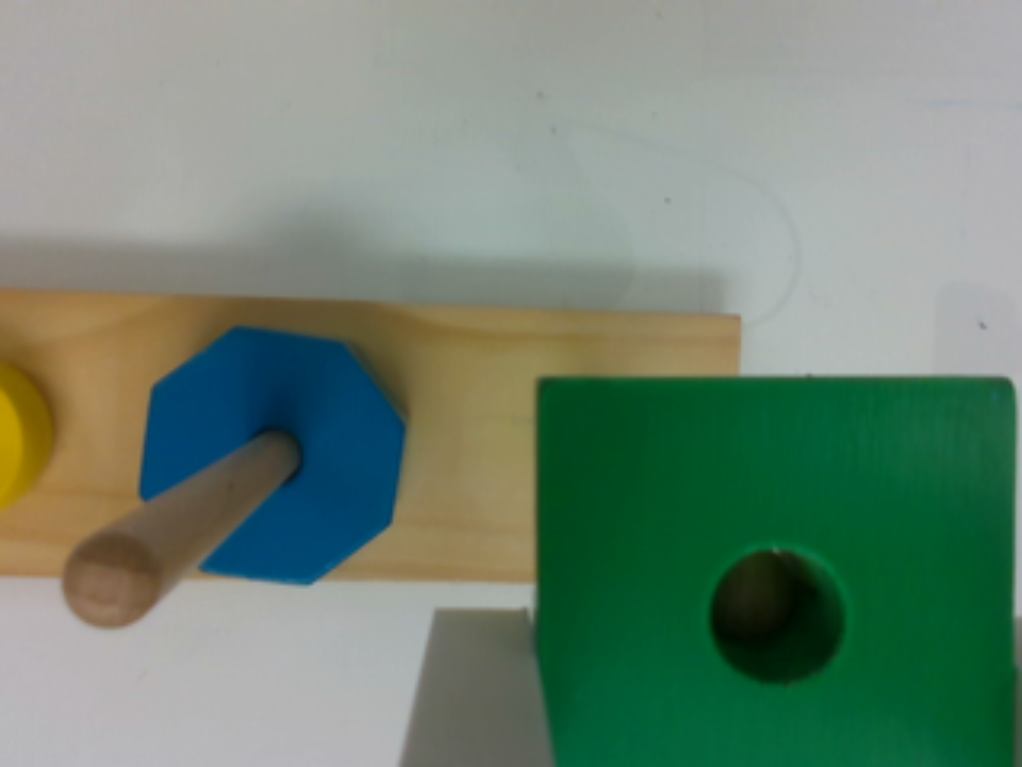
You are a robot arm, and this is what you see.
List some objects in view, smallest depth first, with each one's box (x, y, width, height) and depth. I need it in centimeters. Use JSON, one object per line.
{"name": "blue octagonal block", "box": [141, 329, 265, 256], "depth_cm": 26.7}
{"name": "yellow round block", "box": [0, 361, 54, 147], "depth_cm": 28.0}
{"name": "wooden peg board", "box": [0, 291, 741, 291], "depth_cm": 30.1}

